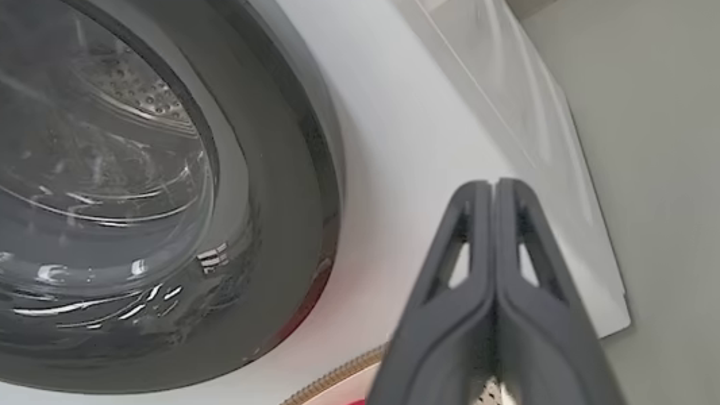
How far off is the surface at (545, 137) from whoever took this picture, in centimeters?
Around 61.6 cm.
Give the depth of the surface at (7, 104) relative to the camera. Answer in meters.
Close to 0.552 m.
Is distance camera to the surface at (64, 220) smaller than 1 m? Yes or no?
yes
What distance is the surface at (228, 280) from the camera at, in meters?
Somewhere near 0.555 m.
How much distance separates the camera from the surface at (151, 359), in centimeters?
It's about 62.0 cm away.
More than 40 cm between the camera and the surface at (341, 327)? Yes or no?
yes
